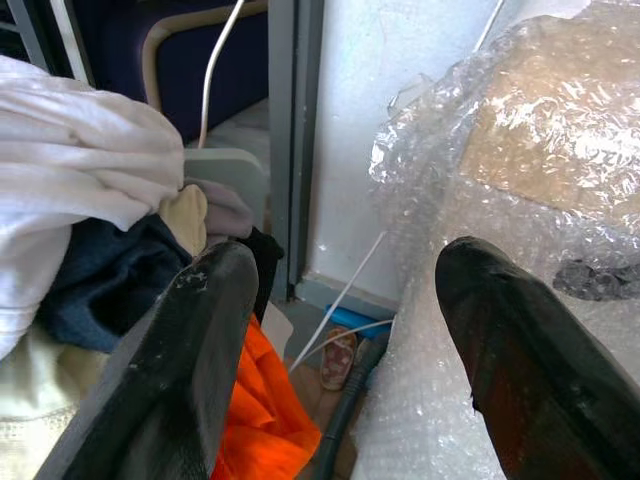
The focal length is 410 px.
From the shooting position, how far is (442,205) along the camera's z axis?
7.12 inches

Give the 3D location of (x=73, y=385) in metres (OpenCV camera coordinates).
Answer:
(-0.105, 0.062, 0.171)

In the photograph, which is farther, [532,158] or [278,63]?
[278,63]

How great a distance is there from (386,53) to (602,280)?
615mm

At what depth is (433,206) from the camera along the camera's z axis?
0.634ft

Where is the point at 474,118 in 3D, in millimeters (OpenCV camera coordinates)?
(58, -46, 153)

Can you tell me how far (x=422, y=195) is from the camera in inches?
7.65

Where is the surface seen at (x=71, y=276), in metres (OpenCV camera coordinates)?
(-0.107, 0.016, 0.172)

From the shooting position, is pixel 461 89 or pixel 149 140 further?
pixel 149 140

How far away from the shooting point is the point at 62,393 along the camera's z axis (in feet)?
0.55

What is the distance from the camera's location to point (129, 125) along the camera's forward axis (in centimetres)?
20.7

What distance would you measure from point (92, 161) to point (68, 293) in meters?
0.06

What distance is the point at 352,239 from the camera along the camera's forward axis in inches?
35.44

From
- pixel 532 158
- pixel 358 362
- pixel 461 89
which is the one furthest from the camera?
pixel 358 362

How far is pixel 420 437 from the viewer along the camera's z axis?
230 mm

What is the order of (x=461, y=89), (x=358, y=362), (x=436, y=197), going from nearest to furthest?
(x=461, y=89), (x=436, y=197), (x=358, y=362)

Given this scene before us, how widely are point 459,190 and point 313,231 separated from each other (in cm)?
77.6

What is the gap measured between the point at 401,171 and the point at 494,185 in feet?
0.18

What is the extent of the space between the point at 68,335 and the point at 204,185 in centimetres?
13.3

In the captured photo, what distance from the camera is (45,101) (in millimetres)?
181

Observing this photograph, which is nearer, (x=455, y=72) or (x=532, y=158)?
(x=532, y=158)

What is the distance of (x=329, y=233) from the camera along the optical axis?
3.014 feet

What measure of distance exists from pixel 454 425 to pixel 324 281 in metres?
0.81
